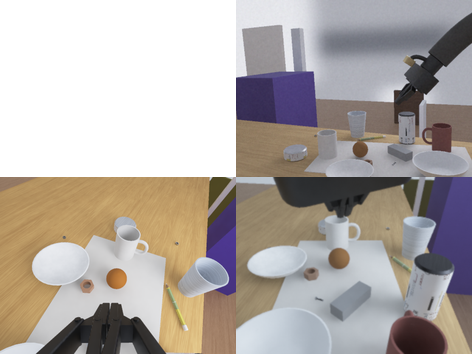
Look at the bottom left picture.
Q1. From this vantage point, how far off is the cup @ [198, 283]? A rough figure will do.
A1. 30 centimetres.

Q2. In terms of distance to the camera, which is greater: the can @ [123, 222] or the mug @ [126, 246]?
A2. The can.

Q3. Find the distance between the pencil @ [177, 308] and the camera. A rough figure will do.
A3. 34 centimetres.

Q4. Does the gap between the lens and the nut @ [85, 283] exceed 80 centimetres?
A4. Nope.

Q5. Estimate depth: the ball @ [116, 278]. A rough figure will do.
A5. 31 centimetres.

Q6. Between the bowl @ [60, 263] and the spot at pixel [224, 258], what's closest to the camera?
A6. The bowl @ [60, 263].

